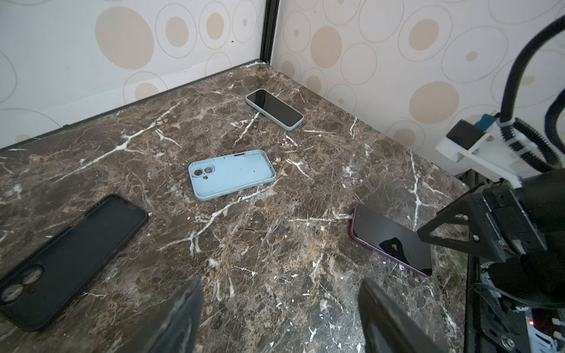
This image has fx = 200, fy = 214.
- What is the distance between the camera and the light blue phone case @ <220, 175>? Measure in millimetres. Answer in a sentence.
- The light blue phone case @ <220, 175> sits 362 mm from the camera.
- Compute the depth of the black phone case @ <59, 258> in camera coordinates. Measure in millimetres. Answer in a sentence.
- From where the picture was taken, the black phone case @ <59, 258> is about 243 mm away.
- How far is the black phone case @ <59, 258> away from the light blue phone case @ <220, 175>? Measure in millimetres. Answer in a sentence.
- The light blue phone case @ <220, 175> lies at a distance from the black phone case @ <59, 258> of about 223 mm.
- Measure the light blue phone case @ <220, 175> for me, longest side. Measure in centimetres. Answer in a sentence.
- Measured along its longest side, the light blue phone case @ <220, 175> is about 15.1 cm.
